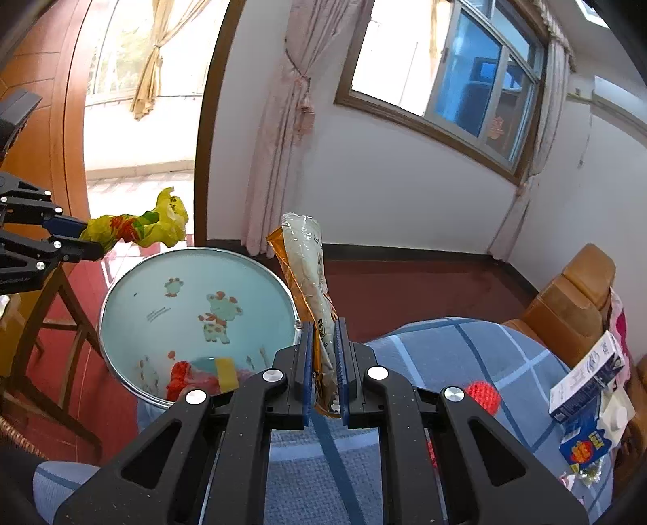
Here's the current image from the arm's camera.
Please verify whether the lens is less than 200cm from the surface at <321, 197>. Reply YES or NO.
YES.

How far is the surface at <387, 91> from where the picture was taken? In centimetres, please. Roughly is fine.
103cm or so.

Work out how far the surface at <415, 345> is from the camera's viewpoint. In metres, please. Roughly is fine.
Approximately 0.24m.

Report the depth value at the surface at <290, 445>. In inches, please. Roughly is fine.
5in or so.

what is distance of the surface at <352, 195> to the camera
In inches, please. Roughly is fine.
I'd estimate 51in.

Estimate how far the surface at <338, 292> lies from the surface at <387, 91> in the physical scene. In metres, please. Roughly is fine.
Roughly 1.11m.

